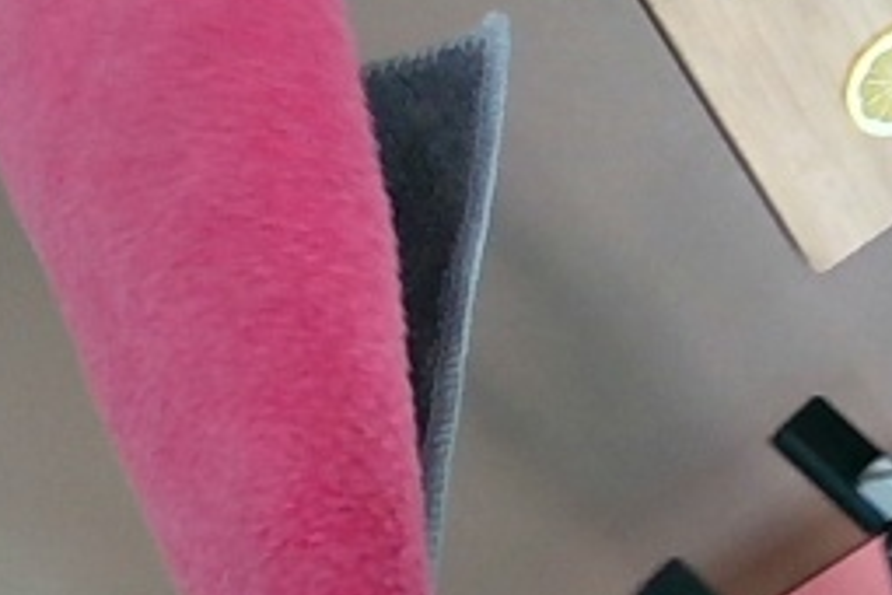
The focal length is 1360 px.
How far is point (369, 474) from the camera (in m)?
0.146
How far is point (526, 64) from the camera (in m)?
0.618
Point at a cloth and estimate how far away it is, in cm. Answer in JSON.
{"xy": [194, 327], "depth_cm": 15.6}
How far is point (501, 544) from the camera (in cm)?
83.7
